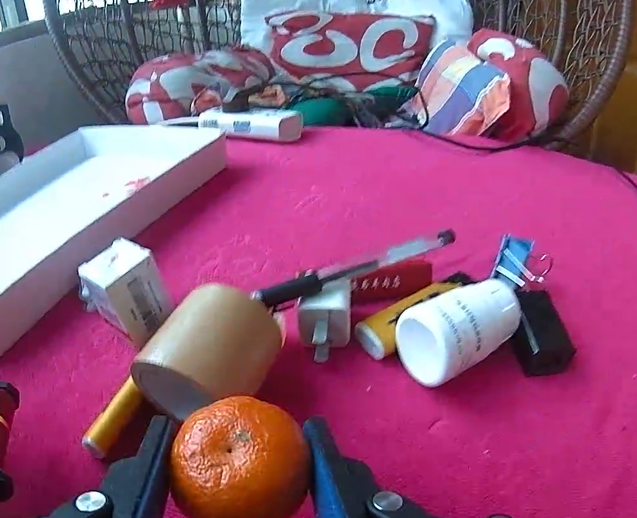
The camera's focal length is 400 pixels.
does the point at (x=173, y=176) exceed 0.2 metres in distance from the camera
yes
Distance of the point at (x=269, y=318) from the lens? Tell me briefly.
Estimated at 0.170 metres.
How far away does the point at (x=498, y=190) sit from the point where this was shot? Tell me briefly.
0.342 metres from the camera.
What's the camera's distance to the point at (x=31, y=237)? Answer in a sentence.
The camera is 0.313 metres from the point at (x=31, y=237).
